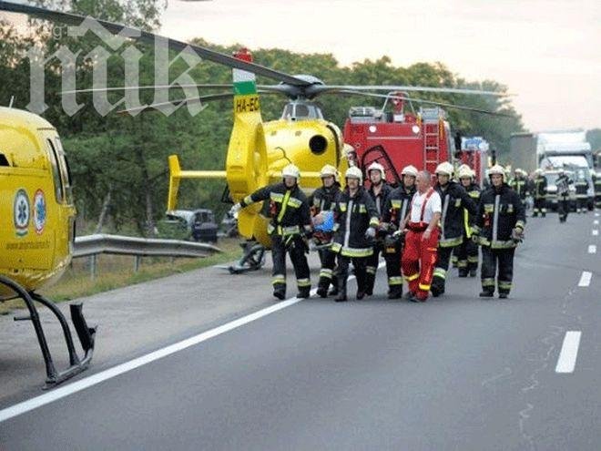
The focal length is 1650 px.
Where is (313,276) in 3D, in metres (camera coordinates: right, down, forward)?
(0.21, 0.81, 26.30)

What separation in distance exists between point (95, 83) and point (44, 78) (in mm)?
2434

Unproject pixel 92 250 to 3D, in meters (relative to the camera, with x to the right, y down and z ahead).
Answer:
(-2.92, 0.34, 23.19)

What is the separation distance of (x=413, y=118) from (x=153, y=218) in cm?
2964

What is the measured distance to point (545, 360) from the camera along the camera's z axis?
14.6m

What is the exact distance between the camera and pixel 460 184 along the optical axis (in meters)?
25.2

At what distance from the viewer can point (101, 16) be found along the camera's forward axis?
2429 inches

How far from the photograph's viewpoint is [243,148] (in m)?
24.3

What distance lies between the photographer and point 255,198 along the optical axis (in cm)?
2222

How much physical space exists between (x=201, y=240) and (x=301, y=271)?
104ft

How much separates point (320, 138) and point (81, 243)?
6514 mm

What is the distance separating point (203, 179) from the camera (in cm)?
7225

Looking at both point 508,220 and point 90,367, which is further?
point 508,220

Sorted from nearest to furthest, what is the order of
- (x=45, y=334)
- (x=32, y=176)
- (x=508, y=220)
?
1. (x=32, y=176)
2. (x=45, y=334)
3. (x=508, y=220)

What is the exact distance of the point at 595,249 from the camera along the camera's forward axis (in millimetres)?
36250

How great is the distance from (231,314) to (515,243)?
4.35m

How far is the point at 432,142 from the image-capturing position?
33.9 metres

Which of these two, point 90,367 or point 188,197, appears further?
point 188,197

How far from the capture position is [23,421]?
11078mm

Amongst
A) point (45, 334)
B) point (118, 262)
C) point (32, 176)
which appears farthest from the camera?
point (118, 262)

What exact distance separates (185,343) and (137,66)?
154 ft

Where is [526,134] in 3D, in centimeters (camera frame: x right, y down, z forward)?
(1091, -439, 7975)
